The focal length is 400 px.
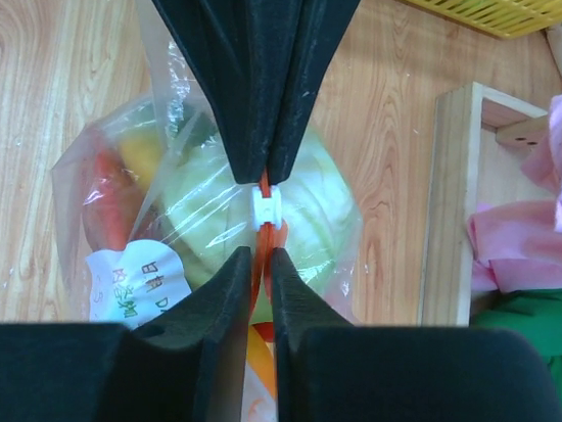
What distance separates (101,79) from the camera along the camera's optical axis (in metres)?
0.312

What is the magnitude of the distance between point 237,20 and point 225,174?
0.062 m

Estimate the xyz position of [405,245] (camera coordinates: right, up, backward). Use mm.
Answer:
(132, -37, -424)

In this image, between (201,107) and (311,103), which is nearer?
(311,103)

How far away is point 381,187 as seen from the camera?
41.8cm

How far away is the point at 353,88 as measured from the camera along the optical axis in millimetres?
412

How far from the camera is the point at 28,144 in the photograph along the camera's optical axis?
288 mm

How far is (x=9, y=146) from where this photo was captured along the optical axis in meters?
0.283

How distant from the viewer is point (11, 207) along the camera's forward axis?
11.07 inches

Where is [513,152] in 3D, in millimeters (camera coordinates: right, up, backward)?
(291, 73, -495)

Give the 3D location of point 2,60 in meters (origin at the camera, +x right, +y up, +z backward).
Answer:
(-0.204, 0.110, -0.285)

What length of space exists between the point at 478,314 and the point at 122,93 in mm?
411

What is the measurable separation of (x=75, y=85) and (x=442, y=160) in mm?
363

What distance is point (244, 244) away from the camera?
0.150m

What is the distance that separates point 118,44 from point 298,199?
0.254 metres

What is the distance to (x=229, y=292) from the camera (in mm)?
97

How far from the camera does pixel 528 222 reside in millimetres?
309

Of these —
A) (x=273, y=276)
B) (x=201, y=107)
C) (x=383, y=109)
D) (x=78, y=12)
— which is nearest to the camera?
(x=273, y=276)

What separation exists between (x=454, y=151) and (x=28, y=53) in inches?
15.70

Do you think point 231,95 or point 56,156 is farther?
point 56,156

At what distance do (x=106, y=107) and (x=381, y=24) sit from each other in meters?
0.305

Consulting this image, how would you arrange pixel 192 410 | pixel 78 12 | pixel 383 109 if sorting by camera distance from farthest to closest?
pixel 383 109 > pixel 78 12 > pixel 192 410

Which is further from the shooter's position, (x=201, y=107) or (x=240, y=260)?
(x=201, y=107)
